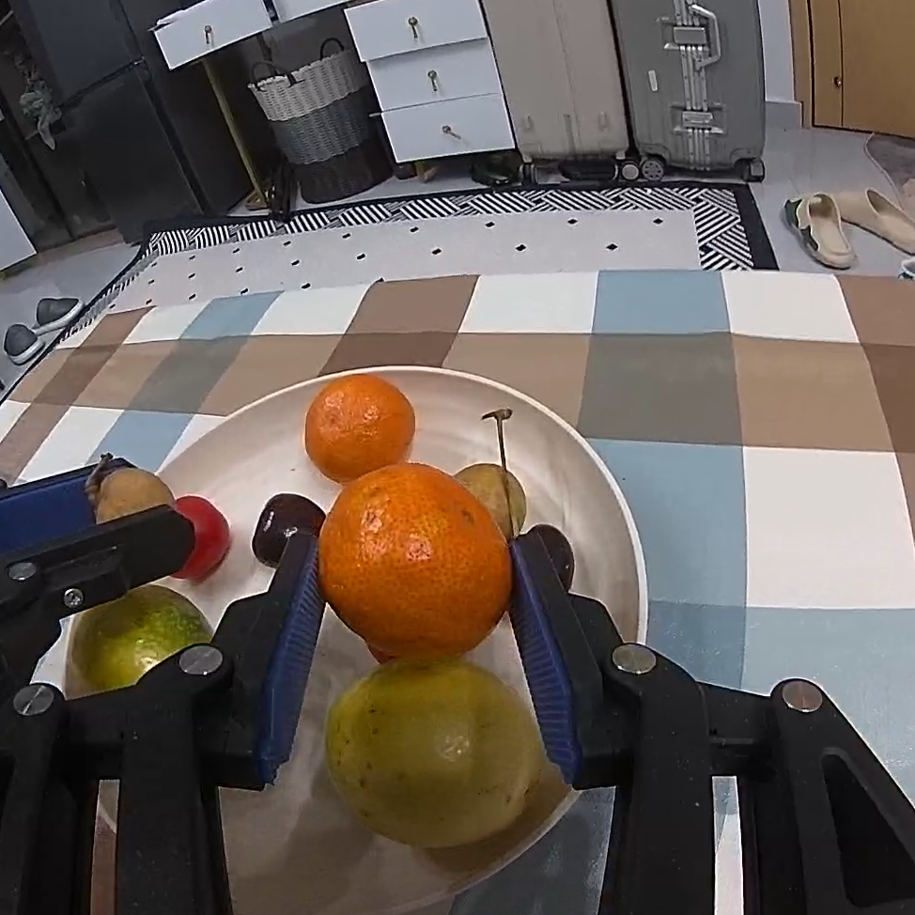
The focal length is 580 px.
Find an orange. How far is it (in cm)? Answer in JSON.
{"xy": [415, 566], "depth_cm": 10.0}
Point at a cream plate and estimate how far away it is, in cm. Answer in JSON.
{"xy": [301, 858], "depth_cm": 12.4}
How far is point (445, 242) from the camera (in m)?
1.280
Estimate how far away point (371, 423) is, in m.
0.201
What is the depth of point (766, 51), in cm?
126.6
